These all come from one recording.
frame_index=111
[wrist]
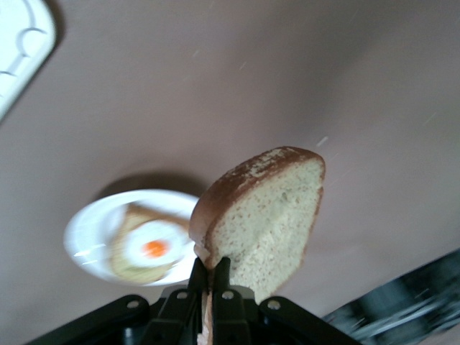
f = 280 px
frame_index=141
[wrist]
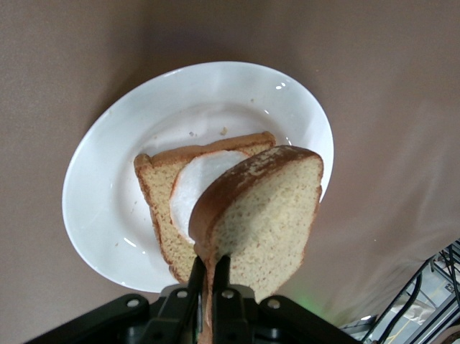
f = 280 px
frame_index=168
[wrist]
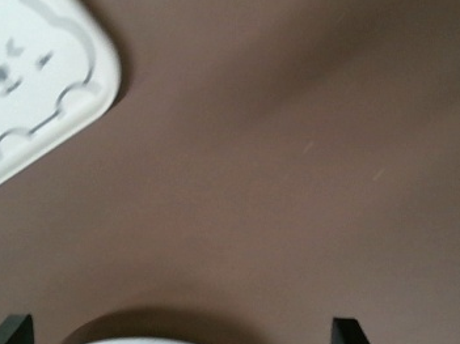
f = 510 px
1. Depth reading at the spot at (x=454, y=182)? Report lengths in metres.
0.330
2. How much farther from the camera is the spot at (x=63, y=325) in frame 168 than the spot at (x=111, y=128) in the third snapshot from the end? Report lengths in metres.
0.088
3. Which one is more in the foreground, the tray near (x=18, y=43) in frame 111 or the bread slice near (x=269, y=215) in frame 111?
bread slice
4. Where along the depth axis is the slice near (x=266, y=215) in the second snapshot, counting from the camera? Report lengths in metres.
0.154
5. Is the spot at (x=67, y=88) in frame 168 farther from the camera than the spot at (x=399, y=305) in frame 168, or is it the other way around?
spot at (x=399, y=305) in frame 168
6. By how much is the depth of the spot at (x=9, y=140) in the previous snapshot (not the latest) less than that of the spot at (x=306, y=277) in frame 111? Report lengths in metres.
0.423
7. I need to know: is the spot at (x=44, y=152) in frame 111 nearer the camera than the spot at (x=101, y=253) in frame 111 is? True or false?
True.
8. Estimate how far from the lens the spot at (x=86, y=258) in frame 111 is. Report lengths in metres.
0.414
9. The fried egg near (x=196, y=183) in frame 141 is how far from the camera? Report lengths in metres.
0.207
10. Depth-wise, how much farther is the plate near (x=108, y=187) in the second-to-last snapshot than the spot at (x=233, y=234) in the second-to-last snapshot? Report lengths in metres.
0.058
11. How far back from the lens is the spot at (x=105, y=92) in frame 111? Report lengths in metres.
0.290
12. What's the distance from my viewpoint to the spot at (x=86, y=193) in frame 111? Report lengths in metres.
0.374
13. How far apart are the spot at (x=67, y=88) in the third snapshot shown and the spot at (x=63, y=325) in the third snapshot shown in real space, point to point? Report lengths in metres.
0.203
